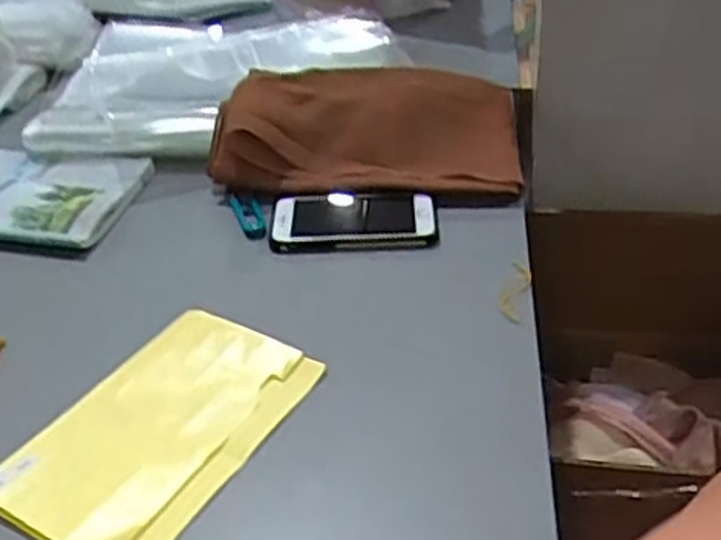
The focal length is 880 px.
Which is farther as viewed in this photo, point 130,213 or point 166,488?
point 130,213

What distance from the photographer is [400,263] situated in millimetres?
673

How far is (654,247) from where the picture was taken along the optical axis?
937 mm

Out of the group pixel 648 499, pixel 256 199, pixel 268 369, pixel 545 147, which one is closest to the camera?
pixel 268 369

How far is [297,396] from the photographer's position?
0.576 m

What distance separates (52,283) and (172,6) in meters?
0.379

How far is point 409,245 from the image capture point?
67.9 cm

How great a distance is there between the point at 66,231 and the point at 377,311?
25.3 cm

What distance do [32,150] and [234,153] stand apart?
20.8cm

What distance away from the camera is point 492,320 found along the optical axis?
0.645m

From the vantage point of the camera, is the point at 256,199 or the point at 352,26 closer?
the point at 256,199

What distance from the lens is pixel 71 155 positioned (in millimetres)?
788

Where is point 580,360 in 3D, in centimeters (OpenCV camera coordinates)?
(28.3, 11.6, 112.4)

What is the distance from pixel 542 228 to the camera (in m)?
0.937

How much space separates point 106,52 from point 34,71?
0.074 m

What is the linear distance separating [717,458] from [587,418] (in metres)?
0.136

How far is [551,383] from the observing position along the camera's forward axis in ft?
3.312

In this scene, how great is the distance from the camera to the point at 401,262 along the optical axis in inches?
26.51

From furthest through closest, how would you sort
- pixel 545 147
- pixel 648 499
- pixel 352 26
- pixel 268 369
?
pixel 545 147, pixel 352 26, pixel 648 499, pixel 268 369

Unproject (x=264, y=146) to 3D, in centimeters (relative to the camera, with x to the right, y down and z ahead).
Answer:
(-7.8, -10.1, 71.6)

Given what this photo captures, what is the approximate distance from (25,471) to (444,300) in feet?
1.020

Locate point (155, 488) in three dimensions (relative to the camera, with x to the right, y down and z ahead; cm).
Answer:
(-11.9, 12.7, 51.2)

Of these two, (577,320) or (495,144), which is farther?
(577,320)
